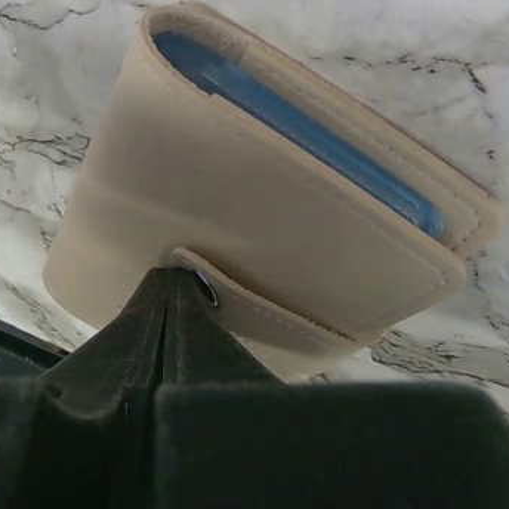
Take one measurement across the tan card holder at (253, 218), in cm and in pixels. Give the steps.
Actual span ~ 7.7 cm
Opposite edges: (96, 134), (403, 319)
Span in the image = sqrt((403 - 96)**2 + (319 - 134)**2) = 358 px
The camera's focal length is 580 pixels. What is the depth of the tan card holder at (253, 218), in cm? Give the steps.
Distance from the camera = focal length * actual span / span in the image = 580 * 7.7 / 358 = 12.5 cm
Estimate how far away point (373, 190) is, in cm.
11.3
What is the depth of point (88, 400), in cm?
7.0
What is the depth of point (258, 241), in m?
0.126
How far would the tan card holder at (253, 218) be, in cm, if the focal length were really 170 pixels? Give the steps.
Distance from the camera = focal length * actual span / span in the image = 170 * 7.7 / 358 = 3.7 cm
